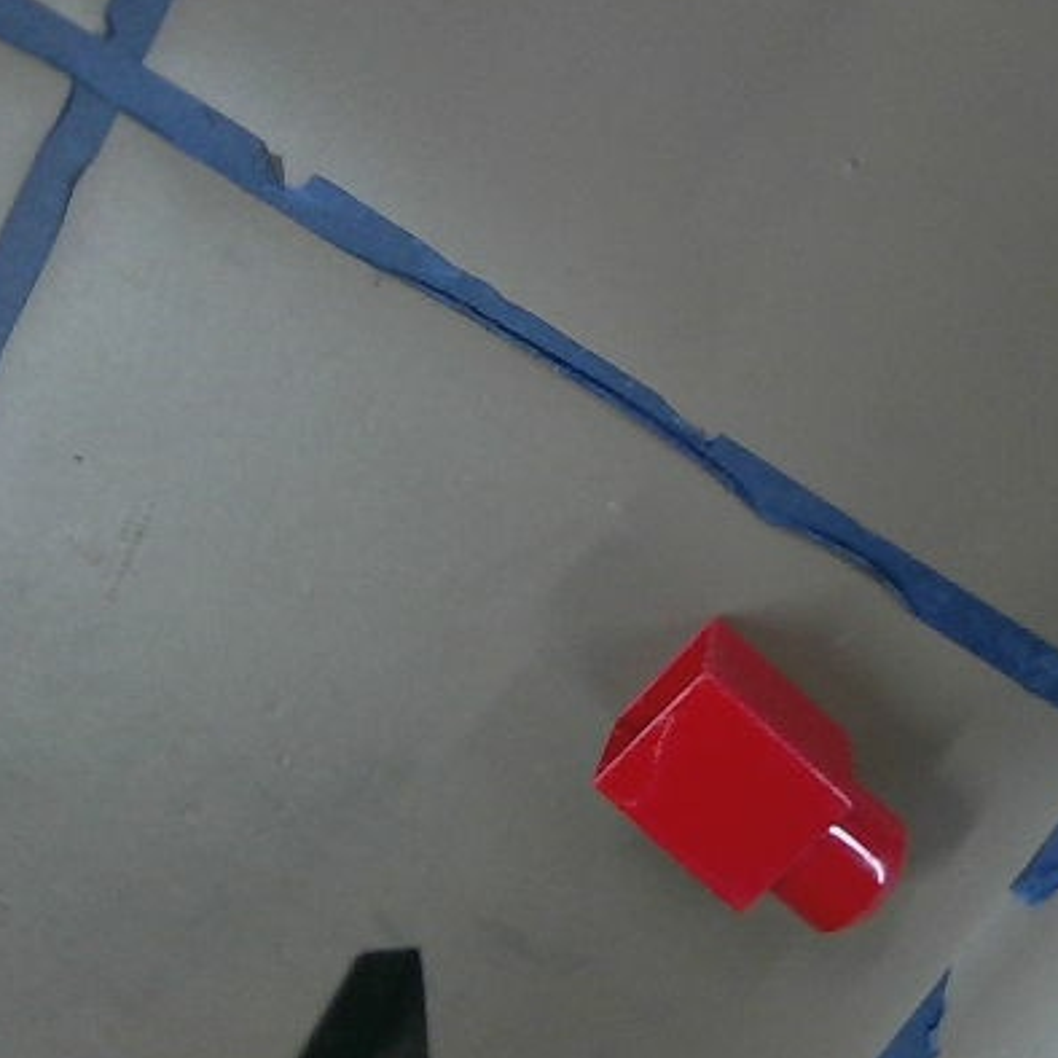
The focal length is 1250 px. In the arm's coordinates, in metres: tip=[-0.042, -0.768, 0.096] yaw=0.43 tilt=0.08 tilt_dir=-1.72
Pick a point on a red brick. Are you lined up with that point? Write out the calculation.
Red brick: pixel (750, 777)
Going straight down, the gripper lands at: (791, 802)
Offset right in the image ≈ -0.008 m
Offset up in the image ≈ 0.005 m
Image right, in the arm's axes = (cos(yaw), sin(yaw)) = (cos(0.43), sin(0.43)) = (0.909, 0.417)
Image up, in the arm's axes = (-sin(yaw), cos(yaw)) = (-0.417, 0.909)
Move = offset right × image right + offset up × image up = -0.008 × (0.909, 0.417) + 0.005 × (-0.417, 0.909) = (-0.009, 0.001) m
Target = tip + move = (-0.042, -0.768) + (-0.009, 0.001) = (-0.051, -0.767) m
Length of the move = √((-0.009)² + 0.001²) = 0.009 m
Lined up (within 0.02 m)? 0.009 < 0.02, so yes
